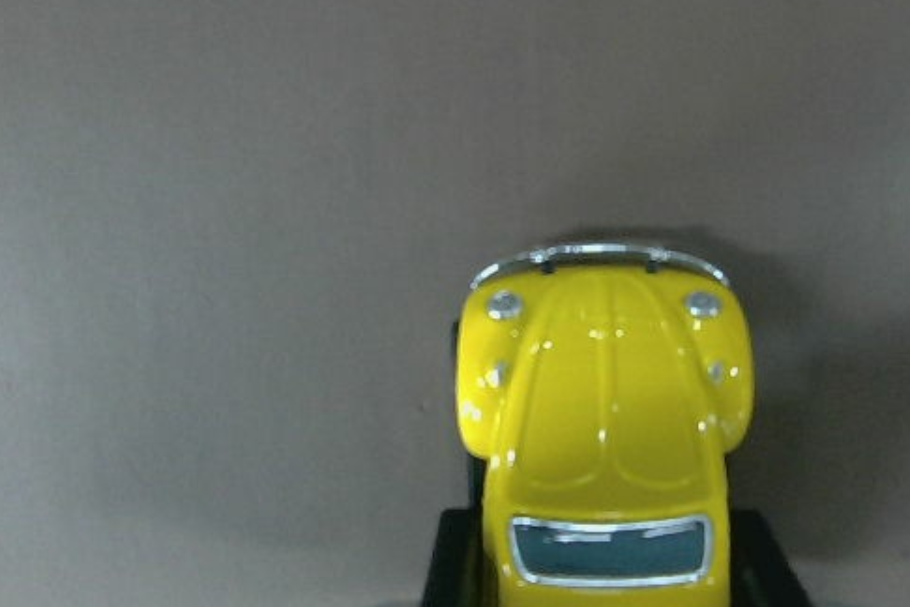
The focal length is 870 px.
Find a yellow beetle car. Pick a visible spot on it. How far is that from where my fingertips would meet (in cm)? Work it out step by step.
Where the fingertips would meet: pixel (600, 562), depth ~ 16.0 cm
Yellow beetle car: pixel (605, 358), depth ~ 13.0 cm
Forward = object depth - fingertip depth = 13.0 - 16.0 = -3.0 cm
Right of the fingertips ~ -0.2 cm
Down from the fingertips ~ -4.1 cm
Total distance = sqrt(forward**2 + right**2 + down**2) = sqrt((-3.0)**2 + (-0.2)**2 + (-4.1)**2) = 5.1 cm
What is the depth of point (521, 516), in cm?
12.4
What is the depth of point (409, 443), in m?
0.165
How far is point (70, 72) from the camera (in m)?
0.157
